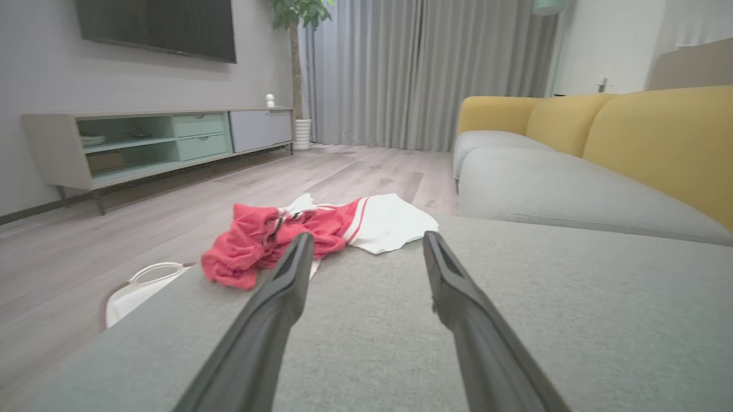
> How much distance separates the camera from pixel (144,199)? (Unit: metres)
about 1.632 metres
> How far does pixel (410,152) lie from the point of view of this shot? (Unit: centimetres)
about 347.5 centimetres
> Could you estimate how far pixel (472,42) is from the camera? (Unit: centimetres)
about 318.8 centimetres
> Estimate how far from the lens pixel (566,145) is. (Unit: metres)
about 1.629 metres
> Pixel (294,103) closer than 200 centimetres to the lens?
no
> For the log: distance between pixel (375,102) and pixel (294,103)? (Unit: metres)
about 1.072 metres
